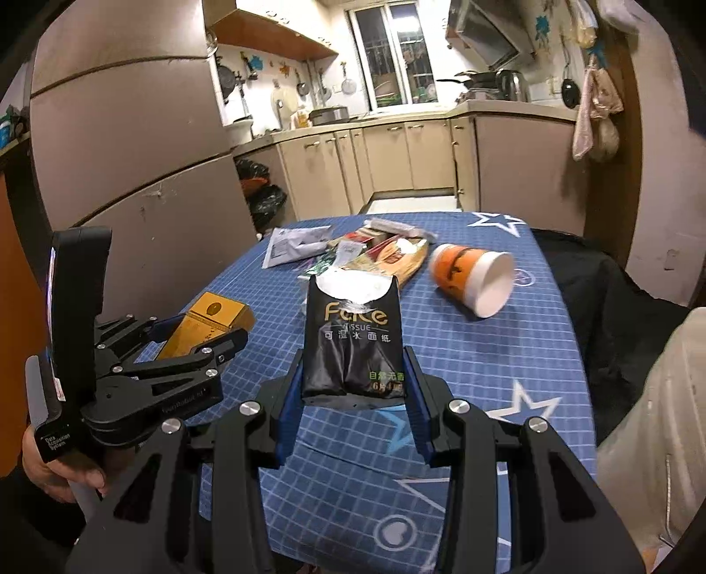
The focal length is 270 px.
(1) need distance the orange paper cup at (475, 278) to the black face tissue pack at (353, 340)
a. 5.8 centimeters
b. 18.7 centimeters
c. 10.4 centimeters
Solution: b
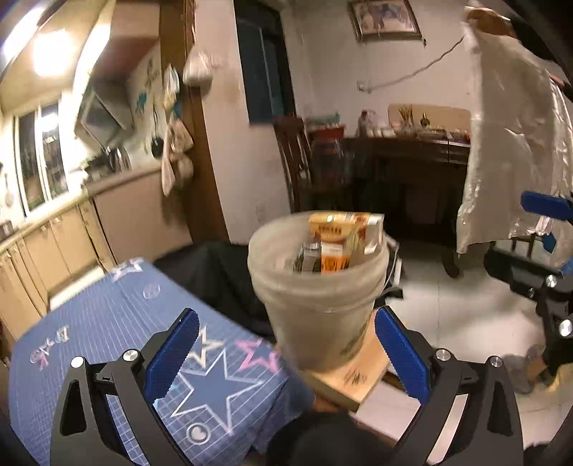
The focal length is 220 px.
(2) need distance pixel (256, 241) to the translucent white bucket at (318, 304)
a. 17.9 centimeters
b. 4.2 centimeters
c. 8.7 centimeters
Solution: a
